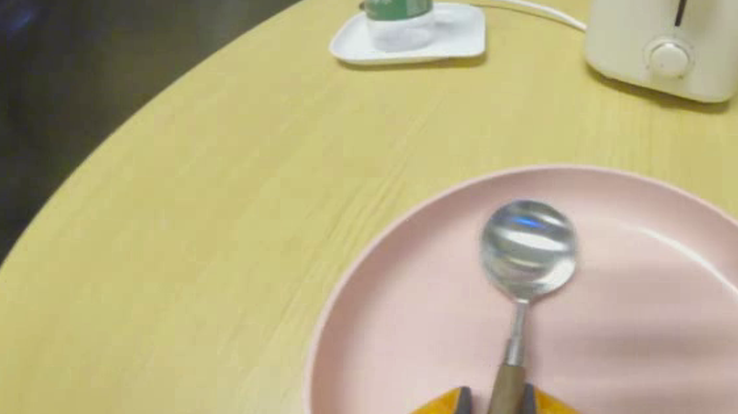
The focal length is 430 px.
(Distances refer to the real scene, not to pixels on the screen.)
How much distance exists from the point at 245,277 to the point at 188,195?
10.3 cm

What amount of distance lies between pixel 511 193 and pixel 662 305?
0.10 m

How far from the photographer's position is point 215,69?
1.462 ft

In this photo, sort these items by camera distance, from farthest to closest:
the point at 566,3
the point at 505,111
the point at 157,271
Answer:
the point at 566,3 → the point at 505,111 → the point at 157,271

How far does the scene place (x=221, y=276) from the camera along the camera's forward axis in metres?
0.23

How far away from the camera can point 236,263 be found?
0.24m

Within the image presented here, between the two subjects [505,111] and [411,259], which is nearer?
[411,259]

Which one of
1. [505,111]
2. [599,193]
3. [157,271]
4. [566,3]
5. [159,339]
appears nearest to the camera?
[599,193]

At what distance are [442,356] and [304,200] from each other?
139mm

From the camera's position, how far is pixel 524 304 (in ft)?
0.56

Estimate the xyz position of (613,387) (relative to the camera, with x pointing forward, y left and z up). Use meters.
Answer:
(0.138, -0.093, -0.085)

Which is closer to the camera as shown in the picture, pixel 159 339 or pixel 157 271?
pixel 159 339

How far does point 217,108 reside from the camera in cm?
37.2

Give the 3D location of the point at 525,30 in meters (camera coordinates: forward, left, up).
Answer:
(0.376, -0.142, 0.205)

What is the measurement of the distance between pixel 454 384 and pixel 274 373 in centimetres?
8.5

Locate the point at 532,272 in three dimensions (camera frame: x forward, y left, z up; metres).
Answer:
(0.177, -0.070, -0.033)

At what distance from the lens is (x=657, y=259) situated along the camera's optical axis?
6.70 inches

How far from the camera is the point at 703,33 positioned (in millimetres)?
205

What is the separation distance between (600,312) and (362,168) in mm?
169

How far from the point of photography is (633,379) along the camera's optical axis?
0.14 meters

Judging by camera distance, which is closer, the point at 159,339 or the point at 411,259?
the point at 411,259

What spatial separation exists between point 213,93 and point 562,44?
1.107 ft

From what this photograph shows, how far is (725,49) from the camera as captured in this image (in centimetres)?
20.3
